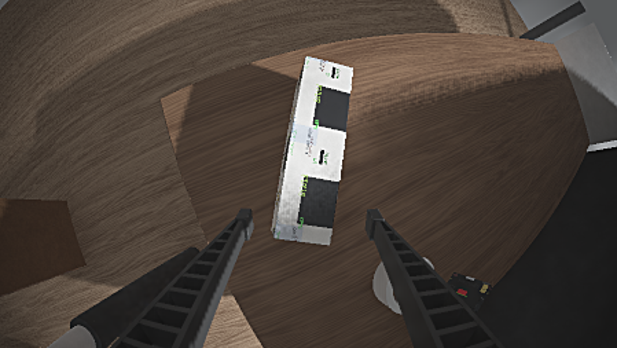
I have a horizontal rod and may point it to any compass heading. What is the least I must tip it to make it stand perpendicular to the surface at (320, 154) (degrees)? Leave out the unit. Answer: 90
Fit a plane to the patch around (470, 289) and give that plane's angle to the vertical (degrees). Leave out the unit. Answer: 0
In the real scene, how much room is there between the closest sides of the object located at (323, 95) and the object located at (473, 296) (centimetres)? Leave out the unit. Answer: 30
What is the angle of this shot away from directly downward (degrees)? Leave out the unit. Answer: 13
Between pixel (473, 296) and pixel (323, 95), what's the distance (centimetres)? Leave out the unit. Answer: 42
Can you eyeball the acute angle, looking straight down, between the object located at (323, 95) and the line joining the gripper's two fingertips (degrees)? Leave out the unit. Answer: 81
